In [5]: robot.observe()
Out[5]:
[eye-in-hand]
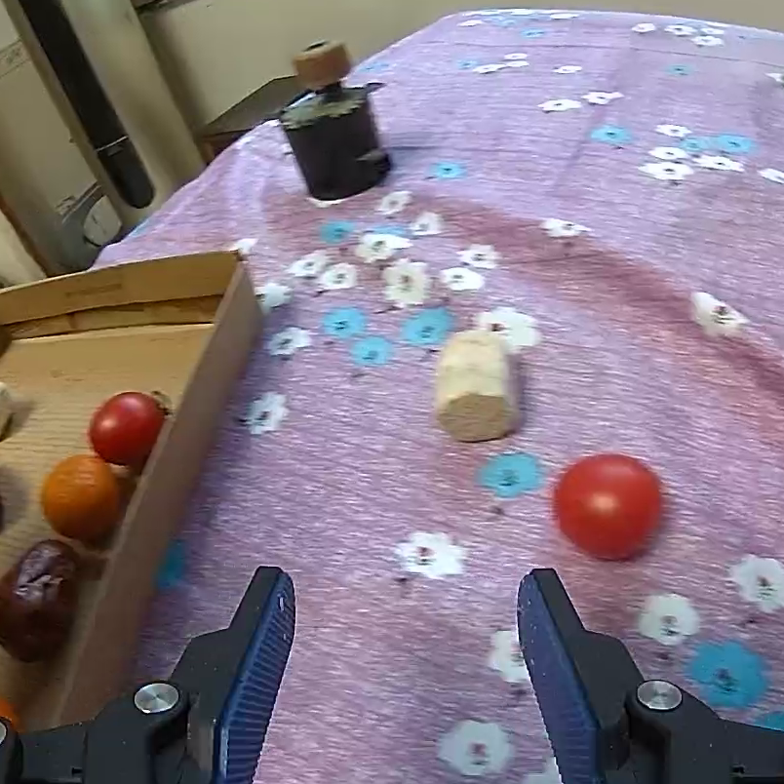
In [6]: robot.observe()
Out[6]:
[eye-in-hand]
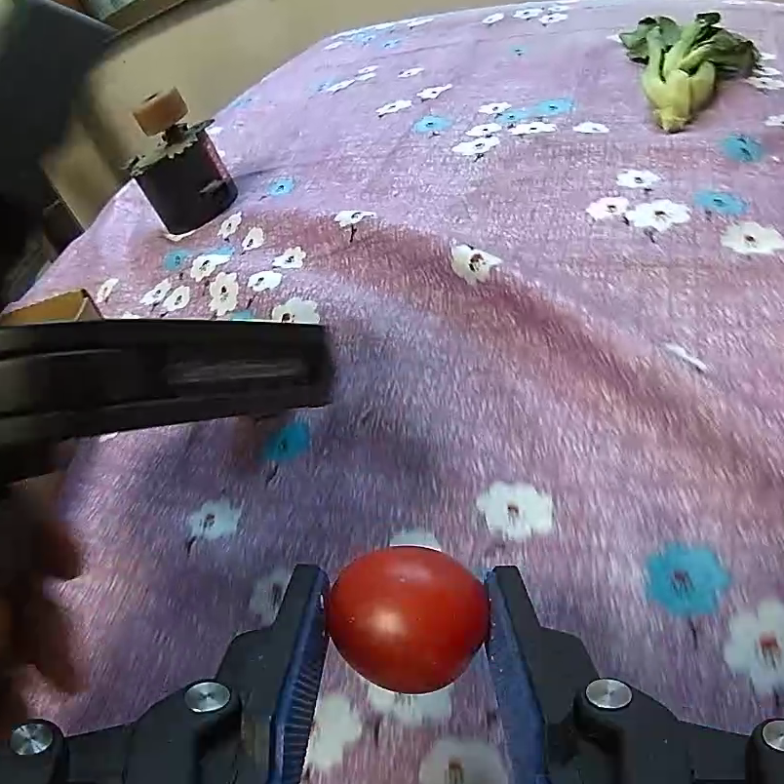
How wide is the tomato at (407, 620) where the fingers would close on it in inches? approx. 1.2 inches
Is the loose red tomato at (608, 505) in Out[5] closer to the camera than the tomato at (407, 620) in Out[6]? no
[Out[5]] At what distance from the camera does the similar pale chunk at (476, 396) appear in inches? approx. 7.4 inches
